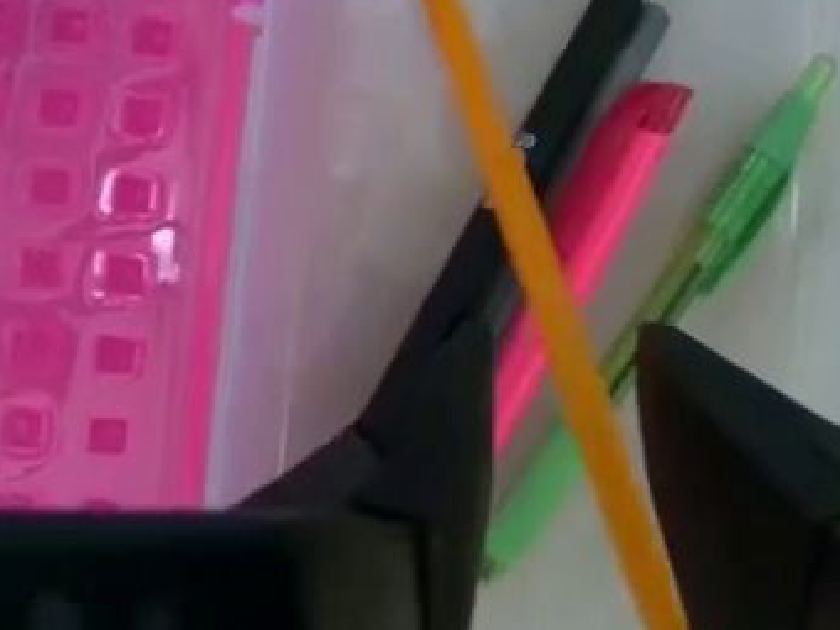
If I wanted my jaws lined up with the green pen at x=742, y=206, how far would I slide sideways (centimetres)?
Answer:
right: 4.3
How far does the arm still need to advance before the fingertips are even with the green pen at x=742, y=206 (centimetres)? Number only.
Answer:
7.0
